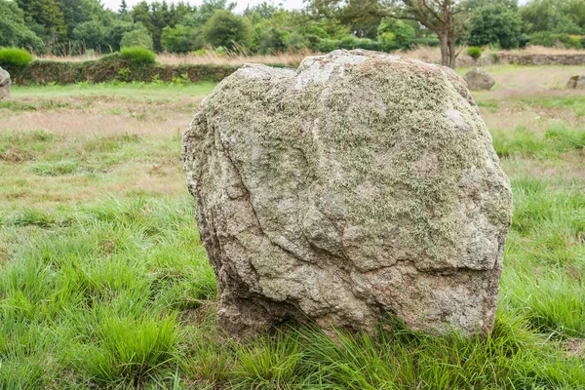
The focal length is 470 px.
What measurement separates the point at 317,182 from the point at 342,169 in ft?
0.46

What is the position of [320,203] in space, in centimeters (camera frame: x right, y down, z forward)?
(14, 4, 230)

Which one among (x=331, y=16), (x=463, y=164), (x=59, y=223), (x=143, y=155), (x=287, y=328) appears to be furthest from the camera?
(x=331, y=16)

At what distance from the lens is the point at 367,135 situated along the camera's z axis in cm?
235

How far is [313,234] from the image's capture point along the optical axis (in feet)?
7.57

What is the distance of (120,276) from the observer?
3.16m

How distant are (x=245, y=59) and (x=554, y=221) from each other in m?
22.4

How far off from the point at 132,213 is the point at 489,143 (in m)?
3.60

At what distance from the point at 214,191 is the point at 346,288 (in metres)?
0.89

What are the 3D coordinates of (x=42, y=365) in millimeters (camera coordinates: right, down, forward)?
(-1253, 852, 2371)

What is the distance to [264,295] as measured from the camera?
250 centimetres

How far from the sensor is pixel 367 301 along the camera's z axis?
7.76 feet

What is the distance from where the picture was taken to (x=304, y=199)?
94.1 inches

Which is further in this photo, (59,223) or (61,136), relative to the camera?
(61,136)

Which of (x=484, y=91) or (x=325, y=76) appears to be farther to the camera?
(x=484, y=91)

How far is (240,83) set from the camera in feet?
8.70

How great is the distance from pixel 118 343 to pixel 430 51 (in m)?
31.3

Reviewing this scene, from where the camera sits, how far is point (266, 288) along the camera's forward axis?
2457mm

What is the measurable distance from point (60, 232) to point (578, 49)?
48690 millimetres

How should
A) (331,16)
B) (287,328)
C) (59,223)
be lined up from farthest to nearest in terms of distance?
(331,16), (59,223), (287,328)

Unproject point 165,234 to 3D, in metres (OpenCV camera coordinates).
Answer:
(-1.19, 0.37, 4.41)

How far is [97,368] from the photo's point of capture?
7.74ft

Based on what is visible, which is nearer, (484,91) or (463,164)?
(463,164)
